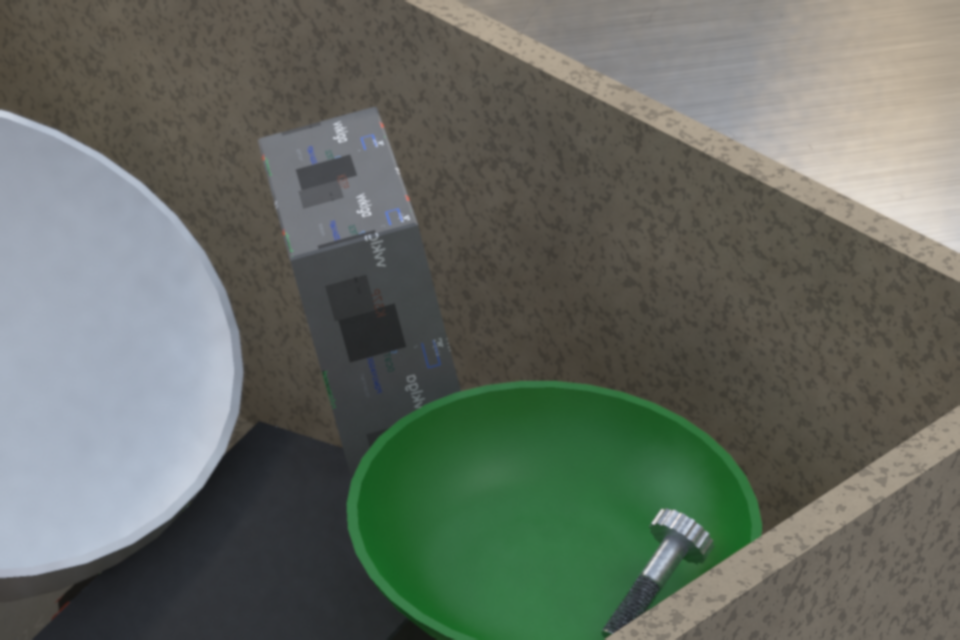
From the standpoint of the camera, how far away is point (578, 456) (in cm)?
102.9

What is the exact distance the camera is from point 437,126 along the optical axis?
3.698 feet

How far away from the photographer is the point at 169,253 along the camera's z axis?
3.643 feet

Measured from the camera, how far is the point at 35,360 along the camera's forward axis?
3.676 feet

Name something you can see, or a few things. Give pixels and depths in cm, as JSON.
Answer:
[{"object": "bolt", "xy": [662, 564], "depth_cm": 97.7}, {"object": "bowl", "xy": [536, 508], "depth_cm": 102.1}]

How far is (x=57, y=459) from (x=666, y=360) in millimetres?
201

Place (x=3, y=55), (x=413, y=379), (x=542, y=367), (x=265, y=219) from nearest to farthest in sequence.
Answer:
1. (x=413, y=379)
2. (x=542, y=367)
3. (x=265, y=219)
4. (x=3, y=55)

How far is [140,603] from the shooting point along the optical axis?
1014 mm

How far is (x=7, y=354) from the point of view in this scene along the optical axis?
1120 millimetres

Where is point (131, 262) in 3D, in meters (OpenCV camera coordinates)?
(-0.116, -0.019, 1.120)

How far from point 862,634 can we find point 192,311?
0.287 metres

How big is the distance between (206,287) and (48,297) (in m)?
0.063

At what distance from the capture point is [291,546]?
102.5 cm

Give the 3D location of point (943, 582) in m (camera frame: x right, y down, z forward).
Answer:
(0.130, 0.073, 0.940)

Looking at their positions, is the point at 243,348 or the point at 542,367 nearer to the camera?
the point at 542,367

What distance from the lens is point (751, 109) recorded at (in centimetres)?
148.8

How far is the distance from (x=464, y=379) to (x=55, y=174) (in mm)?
161

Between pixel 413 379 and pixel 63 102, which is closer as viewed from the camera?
pixel 413 379
